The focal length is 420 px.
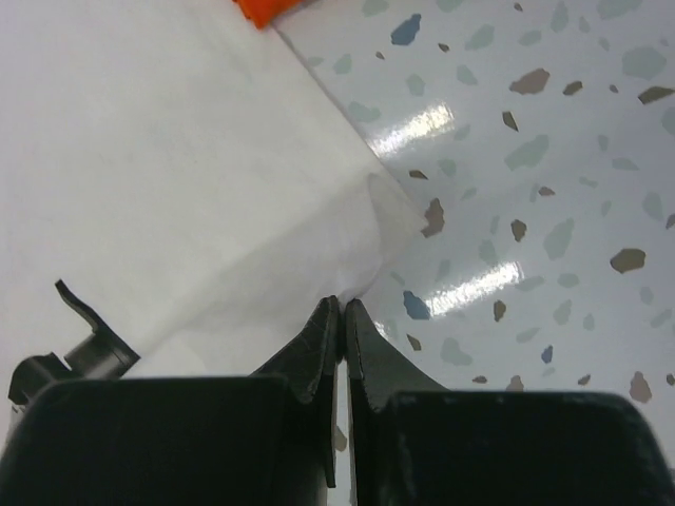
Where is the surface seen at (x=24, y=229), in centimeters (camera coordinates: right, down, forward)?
(-20.4, -1.9, 26.0)

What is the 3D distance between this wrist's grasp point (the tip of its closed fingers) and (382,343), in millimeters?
49

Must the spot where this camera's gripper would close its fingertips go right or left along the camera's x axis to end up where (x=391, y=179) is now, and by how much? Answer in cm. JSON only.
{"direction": "right", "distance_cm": 2.8}

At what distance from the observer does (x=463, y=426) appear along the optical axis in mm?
32

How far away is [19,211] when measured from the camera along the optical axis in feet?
0.85

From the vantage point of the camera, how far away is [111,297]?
0.866ft

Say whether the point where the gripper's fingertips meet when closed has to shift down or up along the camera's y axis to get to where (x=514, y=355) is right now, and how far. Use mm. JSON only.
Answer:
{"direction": "down", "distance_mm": 41}

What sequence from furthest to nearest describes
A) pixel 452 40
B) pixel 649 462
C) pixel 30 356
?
1. pixel 30 356
2. pixel 452 40
3. pixel 649 462

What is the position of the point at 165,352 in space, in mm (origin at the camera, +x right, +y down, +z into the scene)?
(-118, 61, 269)

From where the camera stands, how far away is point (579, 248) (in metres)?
0.24

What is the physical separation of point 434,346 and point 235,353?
12.5 cm

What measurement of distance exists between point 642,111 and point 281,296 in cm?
22.8

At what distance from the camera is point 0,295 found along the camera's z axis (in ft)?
0.89

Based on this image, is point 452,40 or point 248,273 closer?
point 452,40

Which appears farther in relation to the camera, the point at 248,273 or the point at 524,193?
the point at 248,273

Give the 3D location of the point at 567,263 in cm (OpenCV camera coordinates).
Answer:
(12.8, 0.2, 23.8)

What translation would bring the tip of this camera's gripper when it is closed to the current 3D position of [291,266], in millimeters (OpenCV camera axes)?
(-31, -14, 102)

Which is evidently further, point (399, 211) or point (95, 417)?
point (399, 211)

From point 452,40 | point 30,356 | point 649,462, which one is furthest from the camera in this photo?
point 30,356

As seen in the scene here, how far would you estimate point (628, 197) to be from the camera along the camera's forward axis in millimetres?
229

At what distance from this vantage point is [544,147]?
22.8cm

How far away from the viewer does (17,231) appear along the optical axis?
26.1 centimetres

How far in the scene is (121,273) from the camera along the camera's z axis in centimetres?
26.1

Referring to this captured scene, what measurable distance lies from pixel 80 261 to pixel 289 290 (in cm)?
13.5

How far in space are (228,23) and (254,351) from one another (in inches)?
7.63

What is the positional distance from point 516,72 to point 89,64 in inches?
9.55

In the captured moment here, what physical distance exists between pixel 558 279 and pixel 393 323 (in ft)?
0.33
